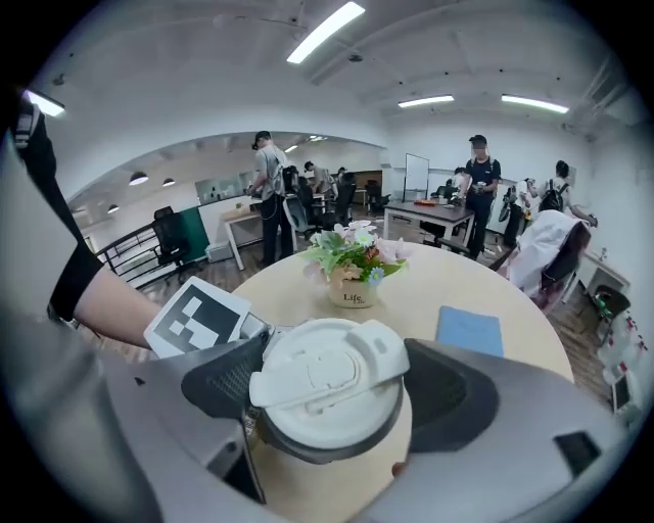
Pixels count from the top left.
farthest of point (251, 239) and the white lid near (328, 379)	point (251, 239)
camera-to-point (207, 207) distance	220.6 cm
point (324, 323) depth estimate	9.9 cm
